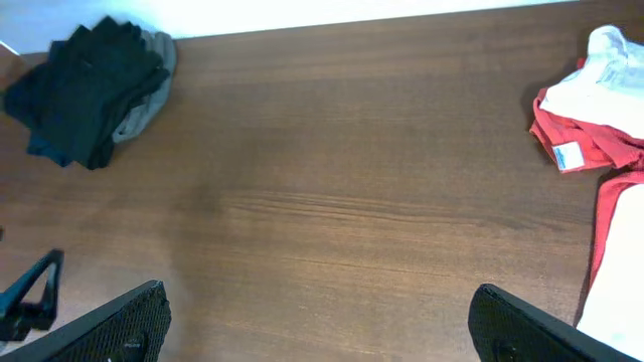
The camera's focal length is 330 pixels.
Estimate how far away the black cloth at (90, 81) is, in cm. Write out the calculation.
True span ≈ 30.2 cm
Edge pixels: (47, 140), (133, 25)
Span in the image = sqrt((133 - 47)^2 + (140 - 25)^2) = 144 px
Depth = focal length * true span / span in the image = 330 * 30.2 / 144 = 69.2 cm
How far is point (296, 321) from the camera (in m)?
0.450
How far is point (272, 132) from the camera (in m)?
0.594
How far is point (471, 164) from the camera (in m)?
0.489
